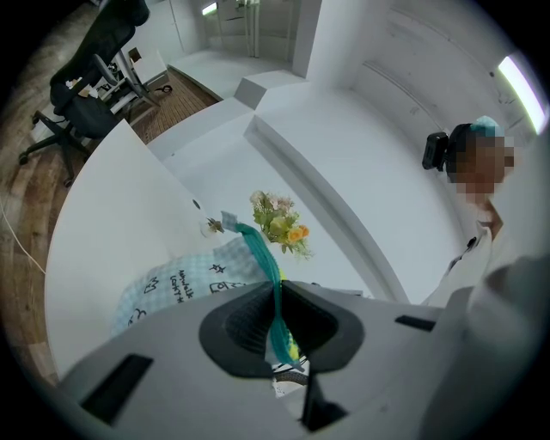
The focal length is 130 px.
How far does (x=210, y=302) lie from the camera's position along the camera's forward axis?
67 mm

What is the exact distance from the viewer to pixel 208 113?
2.938ft

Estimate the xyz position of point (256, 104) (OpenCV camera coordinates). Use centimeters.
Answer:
(-15.6, -94.3, 86.9)

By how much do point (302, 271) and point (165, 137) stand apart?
1511 mm

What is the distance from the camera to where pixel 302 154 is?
80.0 centimetres

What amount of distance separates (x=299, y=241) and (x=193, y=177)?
981 mm

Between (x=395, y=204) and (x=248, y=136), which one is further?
(x=248, y=136)

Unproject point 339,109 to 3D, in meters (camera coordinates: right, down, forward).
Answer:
(0.646, -1.089, 0.998)

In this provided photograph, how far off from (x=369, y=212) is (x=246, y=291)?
859mm

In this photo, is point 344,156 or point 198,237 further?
point 344,156

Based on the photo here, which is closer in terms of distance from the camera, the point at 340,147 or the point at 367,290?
the point at 367,290

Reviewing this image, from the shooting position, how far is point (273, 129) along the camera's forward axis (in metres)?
0.868

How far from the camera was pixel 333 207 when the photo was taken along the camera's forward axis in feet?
2.726

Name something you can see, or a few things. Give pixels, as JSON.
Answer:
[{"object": "soft pencil pouch", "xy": [185, 279]}]

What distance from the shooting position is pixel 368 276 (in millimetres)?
723

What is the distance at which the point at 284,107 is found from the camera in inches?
37.86

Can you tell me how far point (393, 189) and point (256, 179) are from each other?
3.305 feet

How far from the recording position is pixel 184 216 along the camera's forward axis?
41.5cm
